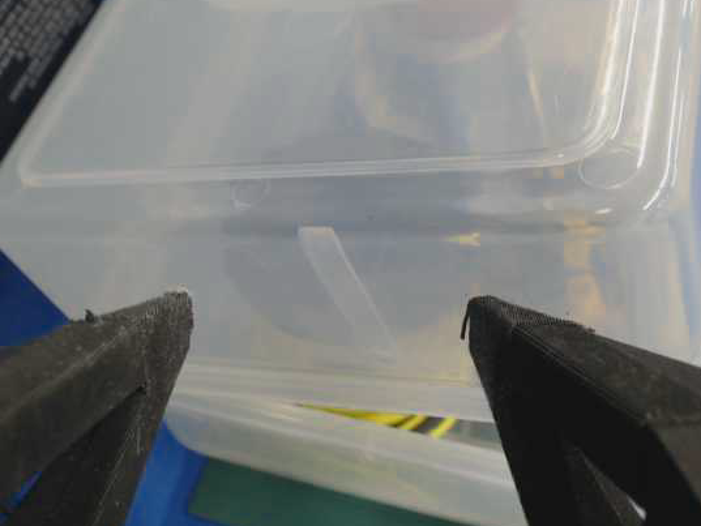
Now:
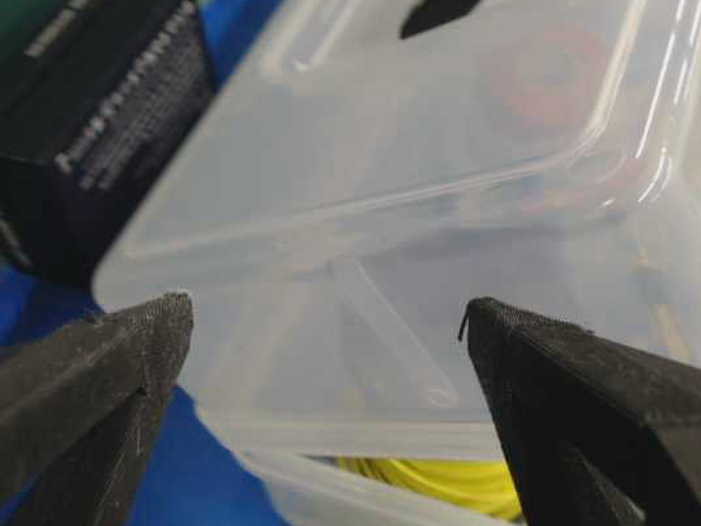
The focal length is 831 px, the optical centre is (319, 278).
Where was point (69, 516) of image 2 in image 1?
on the gripper
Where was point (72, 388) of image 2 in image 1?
on the gripper
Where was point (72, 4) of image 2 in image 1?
out of view
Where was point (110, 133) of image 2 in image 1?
out of view
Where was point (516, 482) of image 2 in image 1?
on the gripper
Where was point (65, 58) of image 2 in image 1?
out of view
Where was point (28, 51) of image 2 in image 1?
out of view
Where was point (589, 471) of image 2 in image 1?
on the gripper
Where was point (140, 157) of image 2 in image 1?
[13, 77]
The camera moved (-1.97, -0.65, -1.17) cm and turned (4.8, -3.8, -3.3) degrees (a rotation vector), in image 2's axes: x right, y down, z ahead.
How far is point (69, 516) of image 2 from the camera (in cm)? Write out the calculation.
Same point in image 1: it moves with the camera, so can't triangulate
Depth by eye ≈ 12.6 cm
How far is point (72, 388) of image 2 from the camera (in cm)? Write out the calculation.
Same point in image 1: it moves with the camera, so can't triangulate
Depth by eye ≈ 10.8 cm
